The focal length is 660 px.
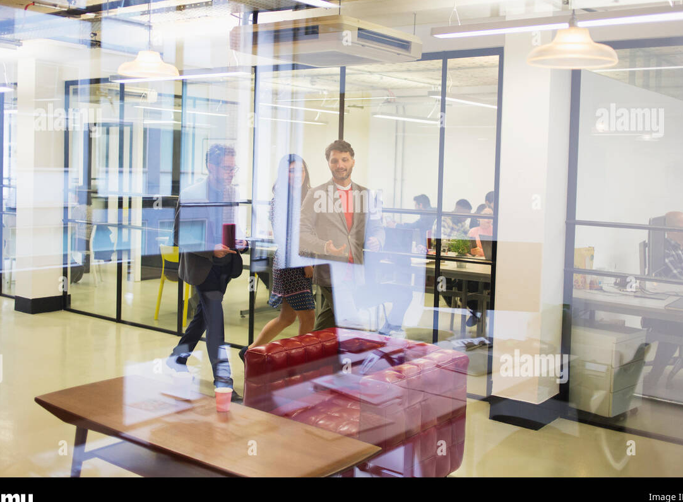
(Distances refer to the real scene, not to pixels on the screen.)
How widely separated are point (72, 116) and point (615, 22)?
3944mm

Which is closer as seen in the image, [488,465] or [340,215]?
[488,465]

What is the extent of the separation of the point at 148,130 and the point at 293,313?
6.75 feet

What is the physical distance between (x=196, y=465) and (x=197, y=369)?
101 inches

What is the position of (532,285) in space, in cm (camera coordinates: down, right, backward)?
(23, 129, -445)

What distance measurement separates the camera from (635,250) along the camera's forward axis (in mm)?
4292

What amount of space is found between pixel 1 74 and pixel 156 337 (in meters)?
2.36

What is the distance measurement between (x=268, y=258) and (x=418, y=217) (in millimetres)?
1308

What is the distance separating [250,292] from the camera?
542 centimetres

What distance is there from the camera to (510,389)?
4542mm

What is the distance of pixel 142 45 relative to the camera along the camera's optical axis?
5337mm

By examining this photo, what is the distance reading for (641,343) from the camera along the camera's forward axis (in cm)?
436

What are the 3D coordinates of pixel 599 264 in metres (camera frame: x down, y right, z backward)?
(0.09, 1.74, -4.43)

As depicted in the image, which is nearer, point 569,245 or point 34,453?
point 34,453

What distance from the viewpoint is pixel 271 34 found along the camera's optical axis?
5.14 m

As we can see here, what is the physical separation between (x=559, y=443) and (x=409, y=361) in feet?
4.35

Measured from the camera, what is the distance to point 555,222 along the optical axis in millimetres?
4455

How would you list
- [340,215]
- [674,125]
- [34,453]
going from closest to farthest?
[34,453] → [674,125] → [340,215]

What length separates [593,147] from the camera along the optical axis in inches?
174

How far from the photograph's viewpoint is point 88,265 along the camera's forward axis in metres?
5.61

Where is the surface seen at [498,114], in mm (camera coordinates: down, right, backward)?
(-954, 1100, -4581)

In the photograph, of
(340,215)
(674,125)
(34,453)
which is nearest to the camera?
(34,453)

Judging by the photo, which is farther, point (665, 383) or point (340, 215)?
point (340, 215)
